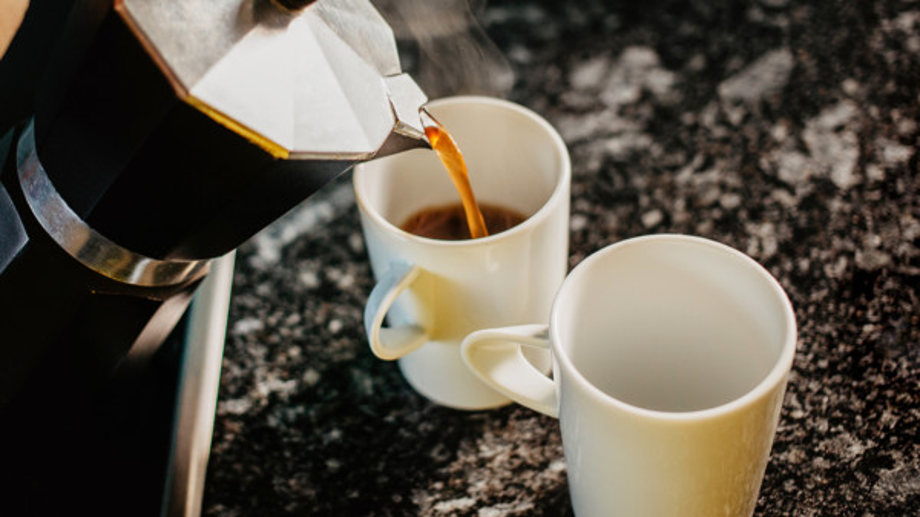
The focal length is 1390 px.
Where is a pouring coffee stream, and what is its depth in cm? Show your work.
Pixel: (454, 171)
Edge pixels: (423, 108), (485, 237)
Size in pixels = sqrt((485 - 423)^2 + (237 - 108)^2) = 143 px
Actual size: about 5.4 cm
Distance from the camera = focal length * actual size / size in pixels = 1390 * 5.4 / 143 = 52.5 cm
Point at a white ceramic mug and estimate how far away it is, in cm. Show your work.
Pixel: (466, 266)
Edge pixels: (417, 388), (509, 103)
Size in pixels = sqrt((509 - 417)^2 + (388 - 103)^2) = 299 px
Actual size: about 11.5 cm
Distance from the camera = focal length * actual size / size in pixels = 1390 * 11.5 / 299 = 53.5 cm
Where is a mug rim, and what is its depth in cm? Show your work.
Pixel: (690, 414)
Edge pixels: (549, 319), (795, 347)
Size in pixels = sqrt((795 - 549)^2 + (347 - 319)^2) = 248 px
Actual size: about 7.8 cm
Distance from the camera = focal length * actual size / size in pixels = 1390 * 7.8 / 248 = 43.7 cm
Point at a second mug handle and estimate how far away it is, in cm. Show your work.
Pixel: (381, 307)
Edge pixels: (390, 359), (394, 261)
Size in pixels = sqrt((394 - 390)^2 + (359 - 261)^2) = 98 px
Actual size: about 3.6 cm
Distance from the camera = focal length * actual size / size in pixels = 1390 * 3.6 / 98 = 51.1 cm
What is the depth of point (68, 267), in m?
0.483
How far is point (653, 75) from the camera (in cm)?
68.6
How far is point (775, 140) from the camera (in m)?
0.639
